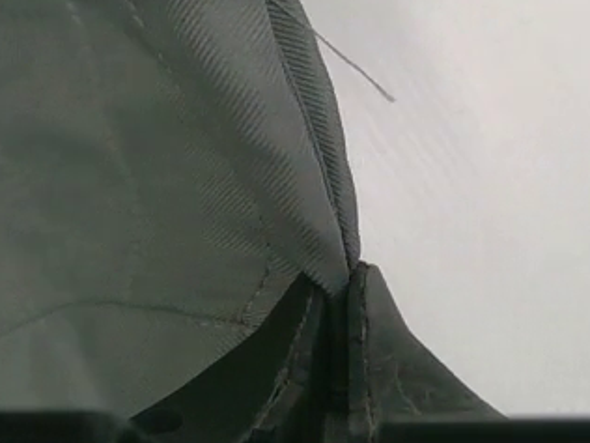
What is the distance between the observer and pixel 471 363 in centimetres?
29.3

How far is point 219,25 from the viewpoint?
14.2 cm

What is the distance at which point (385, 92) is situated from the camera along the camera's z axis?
26.2 cm

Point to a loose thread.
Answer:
[355, 71]

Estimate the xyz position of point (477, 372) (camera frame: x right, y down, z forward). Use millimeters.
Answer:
(74, 61, 295)

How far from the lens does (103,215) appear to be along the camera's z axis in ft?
0.72

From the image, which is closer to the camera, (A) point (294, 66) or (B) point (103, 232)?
(A) point (294, 66)

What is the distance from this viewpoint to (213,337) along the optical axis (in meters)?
0.21

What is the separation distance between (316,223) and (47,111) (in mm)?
112

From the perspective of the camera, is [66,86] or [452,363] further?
[452,363]

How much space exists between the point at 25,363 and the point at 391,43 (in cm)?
15.8

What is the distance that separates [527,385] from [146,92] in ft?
0.65

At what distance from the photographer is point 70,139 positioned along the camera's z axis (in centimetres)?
21.7

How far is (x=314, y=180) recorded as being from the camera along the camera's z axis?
142mm

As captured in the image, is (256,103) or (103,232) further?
(103,232)

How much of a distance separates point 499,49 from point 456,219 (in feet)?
0.22

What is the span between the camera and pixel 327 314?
0.391 feet

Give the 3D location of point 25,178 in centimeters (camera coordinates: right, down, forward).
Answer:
(-7.8, -1.3, 22.4)
